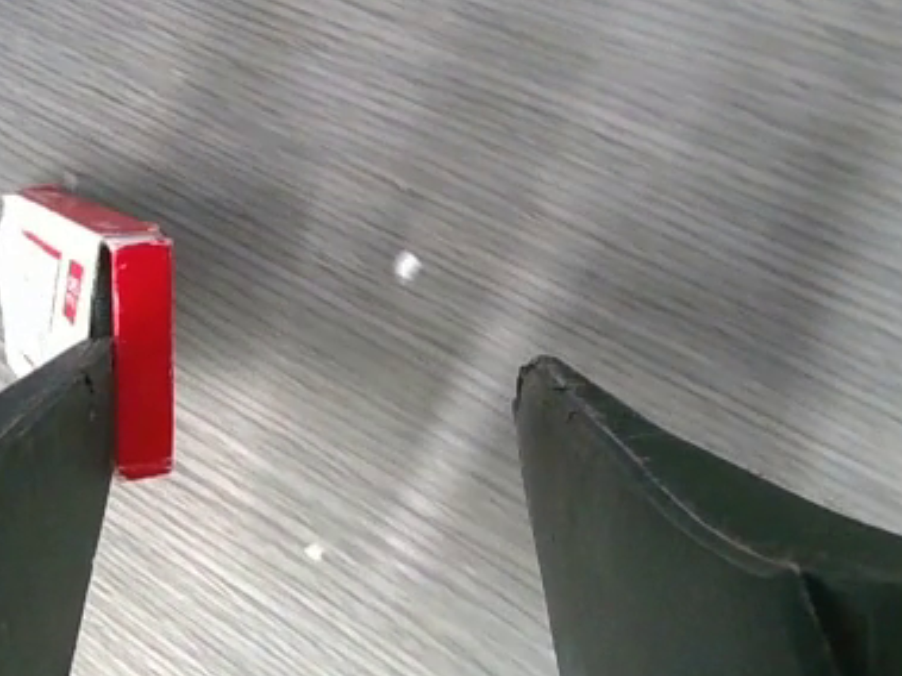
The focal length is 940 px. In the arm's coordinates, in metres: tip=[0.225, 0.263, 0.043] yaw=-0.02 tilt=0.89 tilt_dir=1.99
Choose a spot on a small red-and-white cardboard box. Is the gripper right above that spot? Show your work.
Small red-and-white cardboard box: pixel (82, 270)
Where the gripper would land: (386, 343)
Offset right in the picture ≈ -0.041 m
Offset up in the picture ≈ 0.014 m
Picture right, in the arm's axes = (cos(yaw), sin(yaw)) = (cos(-0.02), sin(-0.02)) = (1.000, -0.020)
Picture up, in the arm's axes = (-sin(yaw), cos(yaw)) = (0.020, 1.000)
Move = offset right × picture right + offset up × picture up = -0.041 × (1.000, -0.020) + 0.014 × (0.020, 1.000) = (-0.041, 0.015) m
Goal = tip + move = (0.225, 0.263) + (-0.041, 0.015) = (0.184, 0.278) m
Length of the move = √((-0.041)² + 0.015²) = 0.044 m
Lined up (within 0.02 m)? 0.044 ≥ 0.02, so no
